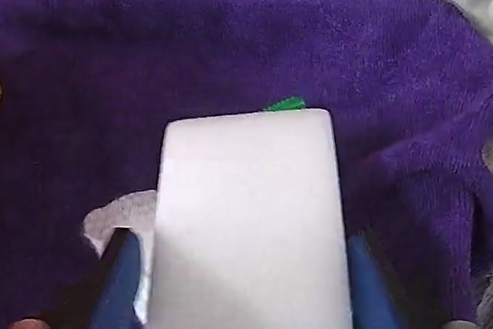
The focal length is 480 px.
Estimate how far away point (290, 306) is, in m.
0.10
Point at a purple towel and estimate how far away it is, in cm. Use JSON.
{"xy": [96, 65], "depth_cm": 21.7}
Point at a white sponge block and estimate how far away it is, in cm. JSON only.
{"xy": [250, 298], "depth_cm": 10.0}
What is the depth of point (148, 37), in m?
0.21
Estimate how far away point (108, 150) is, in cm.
19.2
